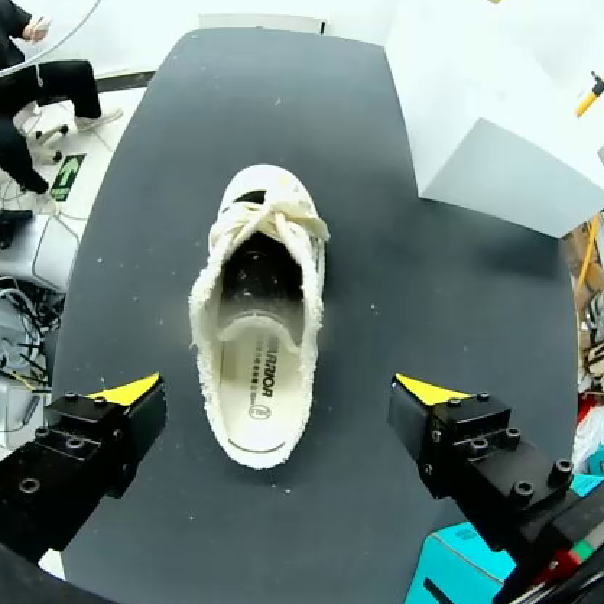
1. Find the insole in the camera frame (x right, y up, z backward) and report its coordinates in mm.
[-16, -91, -229]
2. Along the camera axes (x right, y up, z backward), how far is the shoe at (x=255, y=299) from the camera in each direction? Give signed values in mm.
[-17, -16, -197]
